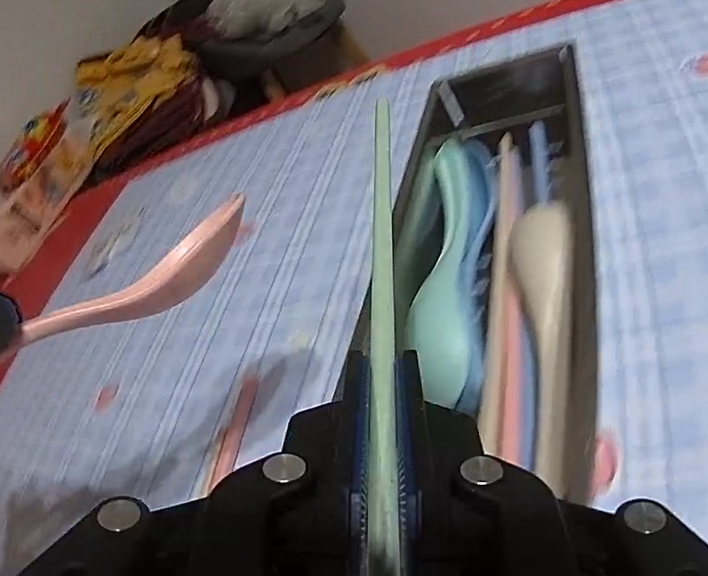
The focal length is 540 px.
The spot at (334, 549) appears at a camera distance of 7.2 cm.
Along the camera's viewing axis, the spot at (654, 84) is 26.8 cm out.
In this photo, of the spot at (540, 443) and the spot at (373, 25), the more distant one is the spot at (373, 25).
